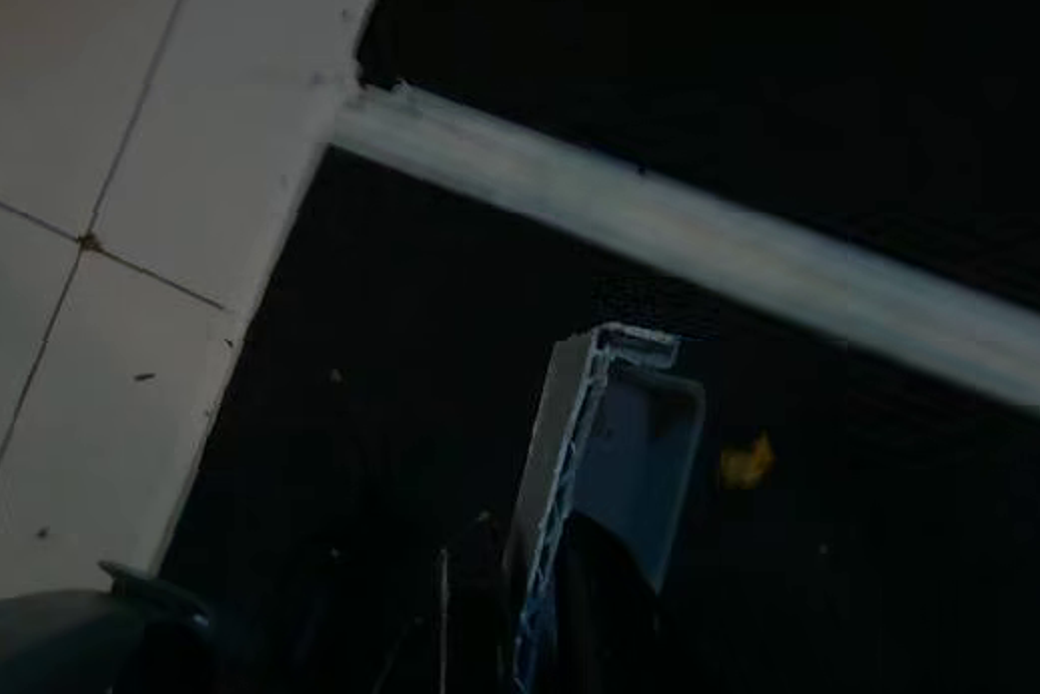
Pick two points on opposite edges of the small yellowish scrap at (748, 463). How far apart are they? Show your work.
Physical size ≈ 4.5 cm
Edge pixels: (721, 476), (774, 453)
Apparent size = sqrt((774 - 721)^2 + (476 - 453)^2) = 58 px
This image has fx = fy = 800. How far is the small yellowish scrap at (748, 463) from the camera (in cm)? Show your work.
Depth = focal length * physical size / apparent size = 800 * 4.5 / 58 = 62.1 cm
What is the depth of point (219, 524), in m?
0.731
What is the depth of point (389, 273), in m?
0.699
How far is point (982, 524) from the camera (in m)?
0.605
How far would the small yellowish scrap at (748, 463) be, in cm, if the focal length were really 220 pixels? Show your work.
Depth = focal length * physical size / apparent size = 220 * 4.5 / 58 = 17.1 cm
